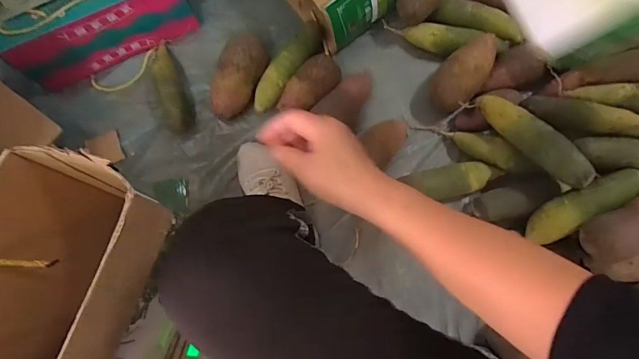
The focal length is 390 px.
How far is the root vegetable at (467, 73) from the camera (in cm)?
73.7
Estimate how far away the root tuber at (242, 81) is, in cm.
74.5
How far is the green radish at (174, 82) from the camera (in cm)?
76.0
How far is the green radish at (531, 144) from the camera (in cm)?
64.4
